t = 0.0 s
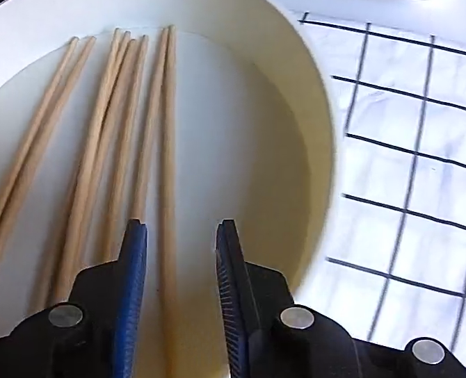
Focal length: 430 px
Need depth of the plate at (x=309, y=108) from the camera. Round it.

The scene depth at the plate at (x=309, y=108) is 0.21 m.

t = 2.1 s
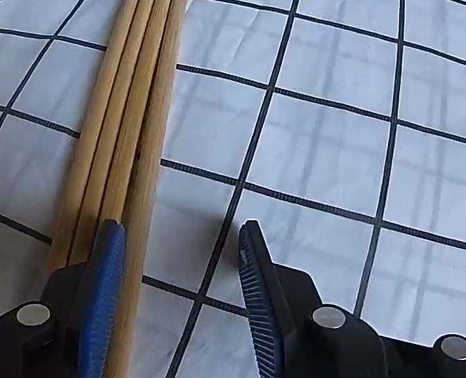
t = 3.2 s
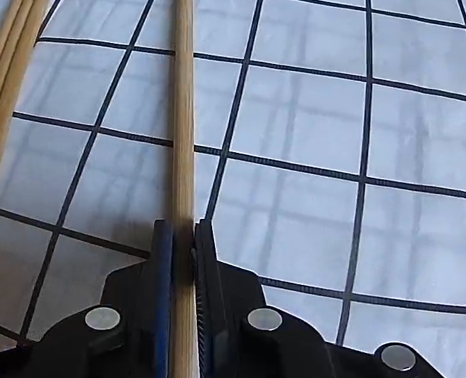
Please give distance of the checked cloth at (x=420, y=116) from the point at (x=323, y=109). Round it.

The vector from the checked cloth at (x=420, y=116) to the point at (x=323, y=109) has a length of 0.04 m.

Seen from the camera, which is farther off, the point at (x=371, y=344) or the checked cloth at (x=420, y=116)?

Looking at the point at (x=371, y=344) and the checked cloth at (x=420, y=116), the one further back is the checked cloth at (x=420, y=116).

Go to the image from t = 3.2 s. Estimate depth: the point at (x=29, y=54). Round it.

The z-distance from the camera to the point at (x=29, y=54) is 0.16 m.

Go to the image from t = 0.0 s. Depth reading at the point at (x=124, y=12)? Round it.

The point at (x=124, y=12) lies at roughly 0.28 m from the camera.

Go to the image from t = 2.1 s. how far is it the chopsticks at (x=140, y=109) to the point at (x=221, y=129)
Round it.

From the chopsticks at (x=140, y=109) to the point at (x=221, y=129) it is 0.03 m.

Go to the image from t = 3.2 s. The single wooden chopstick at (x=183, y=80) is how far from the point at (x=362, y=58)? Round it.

The single wooden chopstick at (x=183, y=80) lies at a distance from the point at (x=362, y=58) of about 0.07 m.

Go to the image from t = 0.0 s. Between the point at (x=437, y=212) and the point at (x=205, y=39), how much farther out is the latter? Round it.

Relative to the point at (x=437, y=212), the point at (x=205, y=39) is further back by 0.04 m.

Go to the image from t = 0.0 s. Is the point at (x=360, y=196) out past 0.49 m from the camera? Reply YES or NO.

NO.

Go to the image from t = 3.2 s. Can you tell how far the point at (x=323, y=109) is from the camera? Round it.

The distance from the camera to the point at (x=323, y=109) is 0.15 m.

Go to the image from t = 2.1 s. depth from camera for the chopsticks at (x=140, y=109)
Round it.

The z-distance from the camera to the chopsticks at (x=140, y=109) is 0.14 m.

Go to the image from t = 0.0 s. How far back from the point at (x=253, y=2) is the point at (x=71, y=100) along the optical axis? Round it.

From the camera, the point at (x=71, y=100) is more distant than the point at (x=253, y=2) by 0.06 m.

